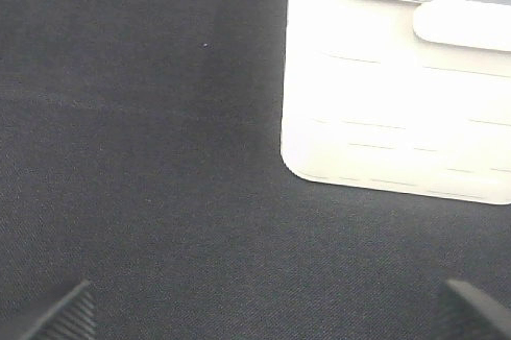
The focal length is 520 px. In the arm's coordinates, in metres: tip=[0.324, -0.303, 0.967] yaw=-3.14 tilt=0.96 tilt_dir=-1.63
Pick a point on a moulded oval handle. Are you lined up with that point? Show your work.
Moulded oval handle: pixel (455, 22)
Spot straight below the gripper: below the picture
Error right in the picture ≈ 0.116 m
Error up in the picture ≈ 0.196 m
Picture right, in the arm's axes = (cos(yaw), sin(yaw)) = (cos(-3.14), sin(-3.14)) = (-1.000, -0.002)
Picture up, in the arm's axes = (-sin(yaw), cos(yaw)) = (0.002, -1.000)
Move = error right × picture right + error up × picture up = 0.116 × (-1.000, -0.002) + 0.196 × (0.002, -1.000) = (-0.116, -0.196) m
New position = tip + move = (0.324, -0.303) + (-0.116, -0.196) = (0.208, -0.499) m
Length of the move = √((-0.116)² + (-0.196)²) = 0.228 m
Lined up (within 0.02 m)? 0.228 ≥ 0.02, so no
